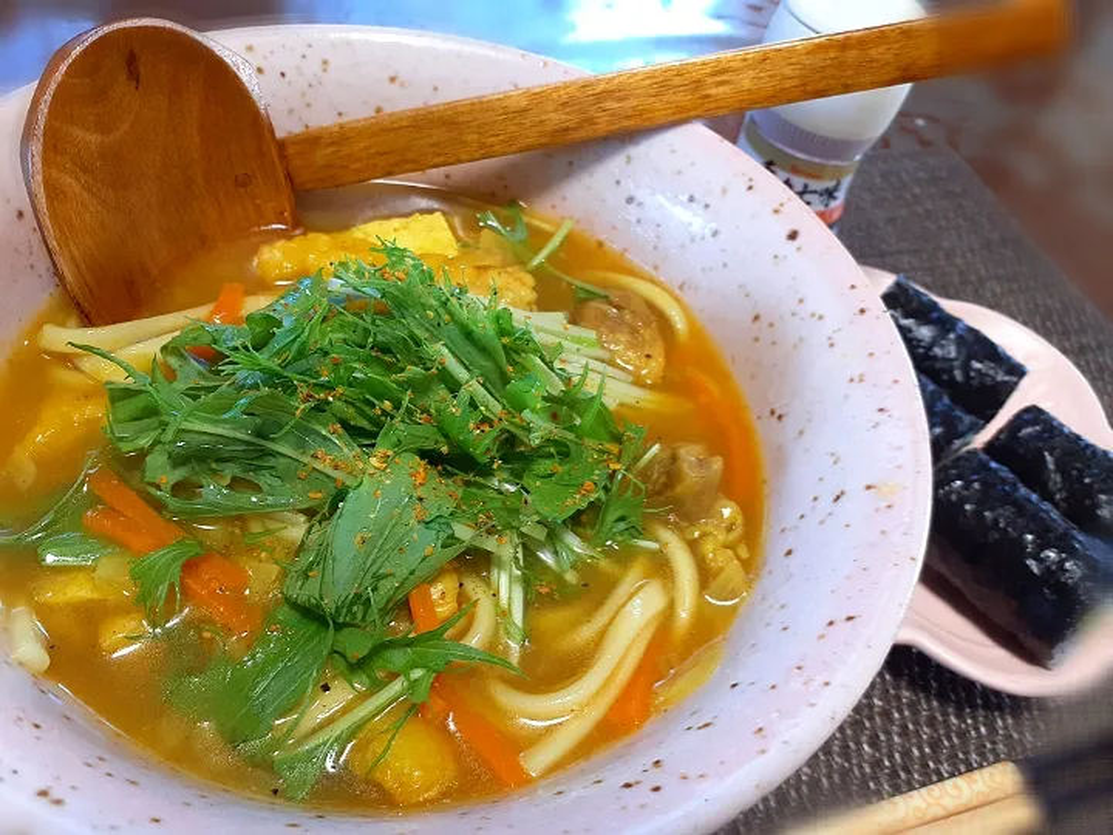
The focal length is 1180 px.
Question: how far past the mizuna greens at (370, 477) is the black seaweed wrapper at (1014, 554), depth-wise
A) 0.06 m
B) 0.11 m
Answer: A

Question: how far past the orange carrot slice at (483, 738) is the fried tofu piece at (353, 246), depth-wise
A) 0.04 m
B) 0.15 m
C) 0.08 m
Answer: C

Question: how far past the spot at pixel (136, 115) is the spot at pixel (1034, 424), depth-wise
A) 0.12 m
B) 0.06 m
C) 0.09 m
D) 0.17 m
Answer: B

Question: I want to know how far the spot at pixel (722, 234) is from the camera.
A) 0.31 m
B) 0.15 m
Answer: A

